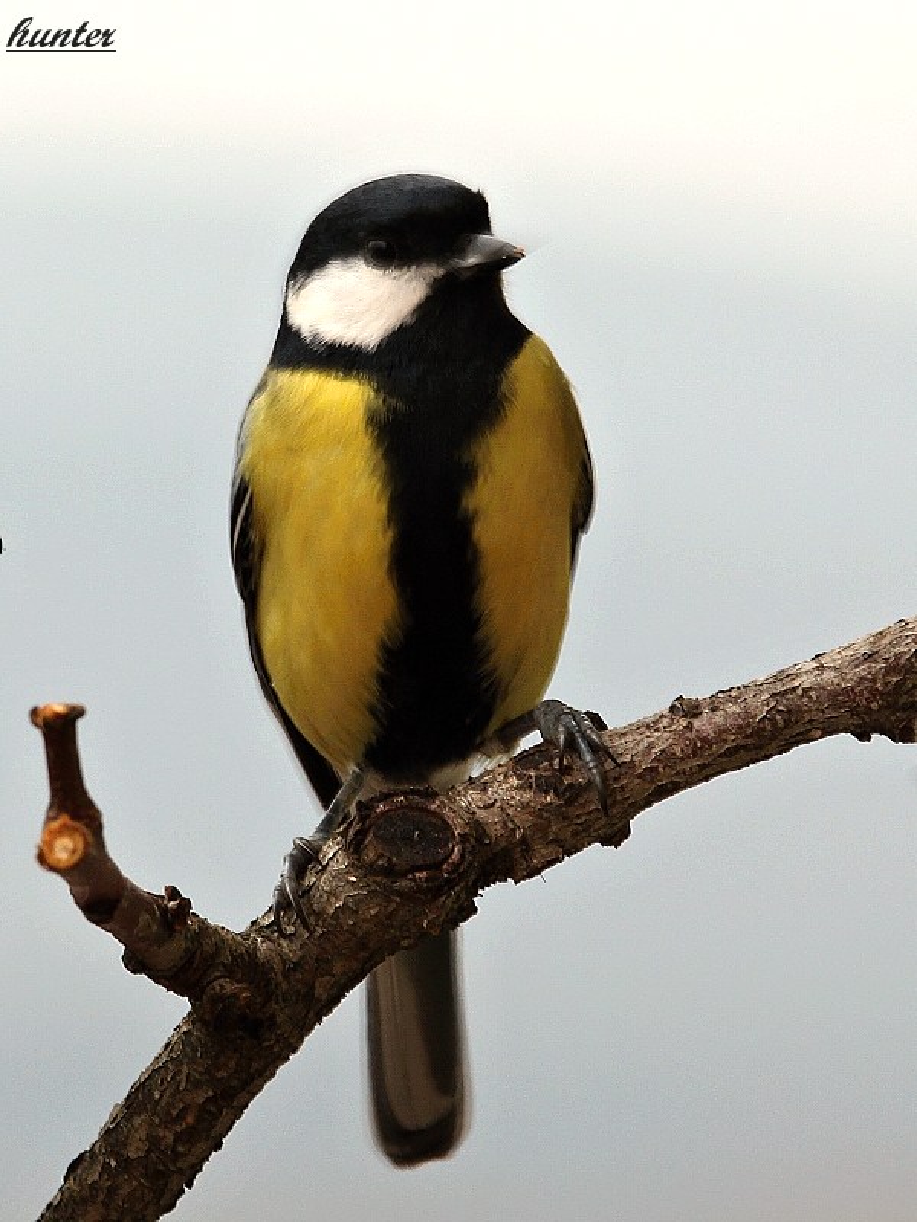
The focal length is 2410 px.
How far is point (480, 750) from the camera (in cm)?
32.8
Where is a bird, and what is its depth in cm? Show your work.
Location: (407, 562)
Edge pixels: (407, 181), (407, 1166)
Span in pixels = 1166 - 181 = 985 px
Actual span ≈ 12.5 cm
Depth = focal length × actual span / span in pixels = 2410 × 12.5 / 985 = 30.6 cm
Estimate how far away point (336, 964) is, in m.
0.279
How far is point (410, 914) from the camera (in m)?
0.273
